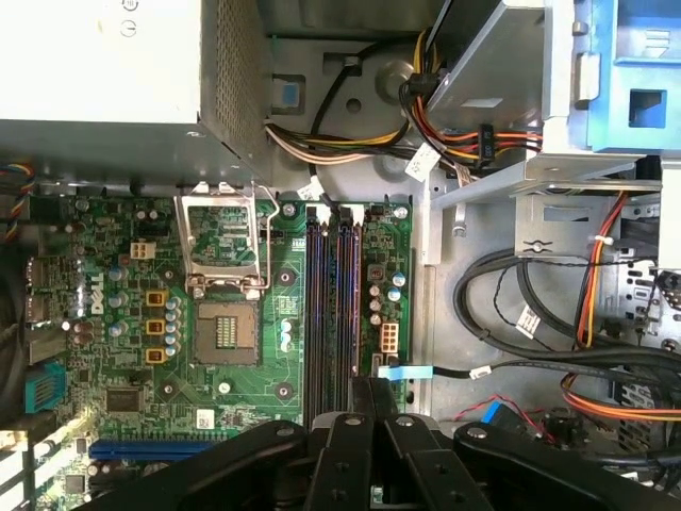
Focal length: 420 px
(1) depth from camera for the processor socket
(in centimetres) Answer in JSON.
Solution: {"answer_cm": 27.1}
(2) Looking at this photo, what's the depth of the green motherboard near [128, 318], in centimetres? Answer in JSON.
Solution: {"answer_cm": 27.0}
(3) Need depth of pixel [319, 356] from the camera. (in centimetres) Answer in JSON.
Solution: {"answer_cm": 26.9}
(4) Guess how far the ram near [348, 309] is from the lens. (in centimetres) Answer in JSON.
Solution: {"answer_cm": 26.7}
